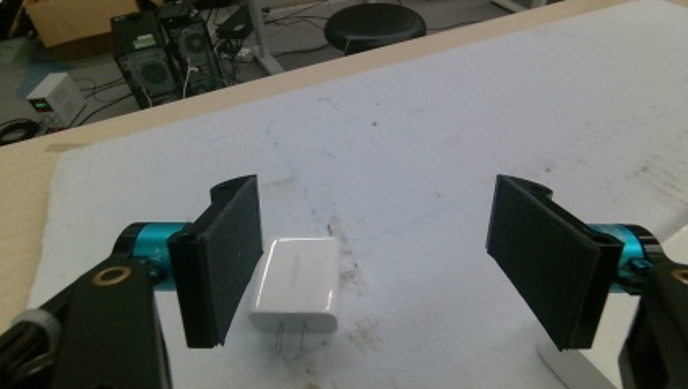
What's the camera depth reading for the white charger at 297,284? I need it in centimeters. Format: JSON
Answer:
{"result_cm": 19.1}
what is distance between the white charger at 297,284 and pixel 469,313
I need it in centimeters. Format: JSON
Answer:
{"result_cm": 10.1}
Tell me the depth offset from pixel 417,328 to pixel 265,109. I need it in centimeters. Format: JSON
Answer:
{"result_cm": 15.5}
